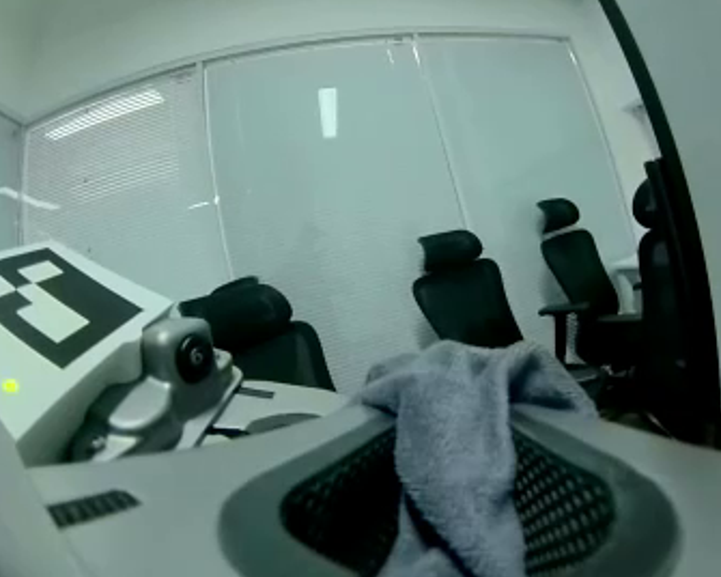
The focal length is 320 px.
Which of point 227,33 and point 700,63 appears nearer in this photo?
point 700,63

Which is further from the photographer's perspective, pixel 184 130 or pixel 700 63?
pixel 184 130

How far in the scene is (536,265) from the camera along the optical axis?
1545 mm

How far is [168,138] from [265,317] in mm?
1156

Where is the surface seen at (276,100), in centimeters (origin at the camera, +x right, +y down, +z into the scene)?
(-45.3, -91.0, 148.0)

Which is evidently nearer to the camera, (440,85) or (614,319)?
(614,319)

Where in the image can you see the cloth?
(457, 498)

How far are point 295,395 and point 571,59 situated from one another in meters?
2.481

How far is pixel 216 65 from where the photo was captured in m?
1.460

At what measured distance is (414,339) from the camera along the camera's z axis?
5.039 ft

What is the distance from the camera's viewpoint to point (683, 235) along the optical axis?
0.727 ft

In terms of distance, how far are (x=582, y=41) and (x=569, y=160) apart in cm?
98.4

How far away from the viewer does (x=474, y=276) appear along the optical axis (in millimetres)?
1424

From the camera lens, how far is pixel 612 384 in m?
1.142

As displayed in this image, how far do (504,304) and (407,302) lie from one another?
464mm

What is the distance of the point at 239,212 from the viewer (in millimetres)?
1493

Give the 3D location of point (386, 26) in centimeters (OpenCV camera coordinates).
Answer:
(7.1, -143.1, 146.6)

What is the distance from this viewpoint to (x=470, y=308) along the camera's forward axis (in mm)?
1345
